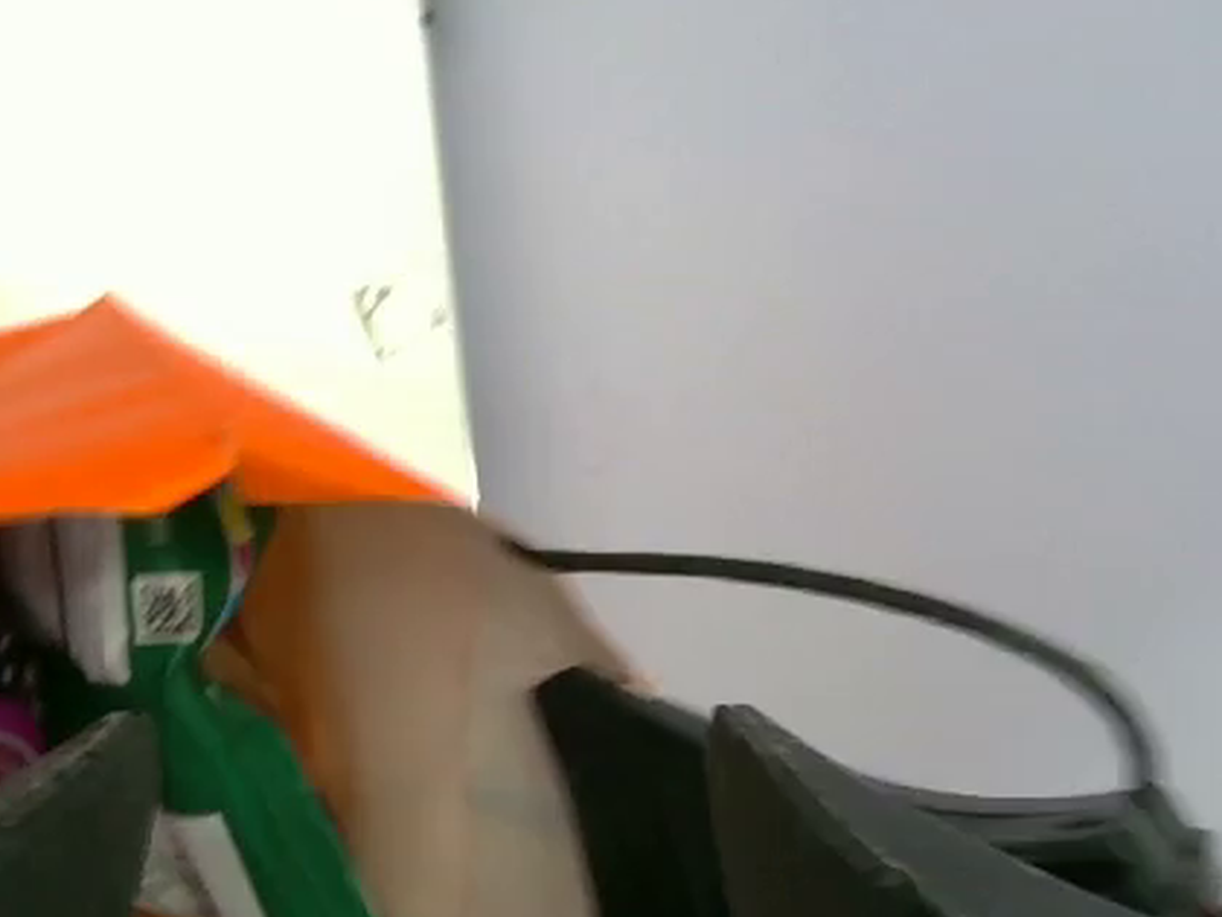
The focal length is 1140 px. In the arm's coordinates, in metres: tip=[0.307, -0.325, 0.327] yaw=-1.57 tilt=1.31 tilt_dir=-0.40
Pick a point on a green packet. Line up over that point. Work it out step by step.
Green packet: at (248, 857)
Going straight down, the gripper lands: left of the image
Error right in the image ≈ 0.084 m
Error up in the image ≈ -0.019 m
Image right, in the arm's axes = (cos(yaw), sin(yaw)) = (cos(-1.57), sin(-1.57)) = (0.001, -1.000)
Image up, in the arm's axes = (-sin(yaw), cos(yaw)) = (1.000, 0.001)
Move = error right * image right + error up * image up = 0.084 * (0.001, -1.000) + (-0.019) * (1.000, 0.001) = (-0.019, -0.084) m
New position = tip + move = (0.307, -0.325) + (-0.019, -0.084) = (0.288, -0.409) m
Distance to move = sqrt((-0.019)^2 + (-0.084)^2) = 0.086 m
Lined up to begin with (within 0.02 m)? 0.086 >= 0.02, so no
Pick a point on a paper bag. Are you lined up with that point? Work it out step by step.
Paper bag: at (397, 633)
Going straight down, the gripper lands: left of the image
Error right in the image ≈ 0.097 m
Error up in the image ≈ 0.034 m
Image right, in the arm's axes = (cos(yaw), sin(yaw)) = (cos(-1.57), sin(-1.57)) = (0.001, -1.000)
Image up, in the arm's axes = (-sin(yaw), cos(yaw)) = (1.000, 0.001)
Move = error right * image right + error up * image up = 0.097 * (0.001, -1.000) + 0.034 * (1.000, 0.001) = (0.034, -0.097) m
New position = tip + move = (0.307, -0.325) + (0.034, -0.097) = (0.341, -0.422) m
Distance to move = sqrt(0.034^2 + (-0.097)^2) = 0.103 m
Lined up (within 0.02 m)? 0.103 >= 0.02, so no
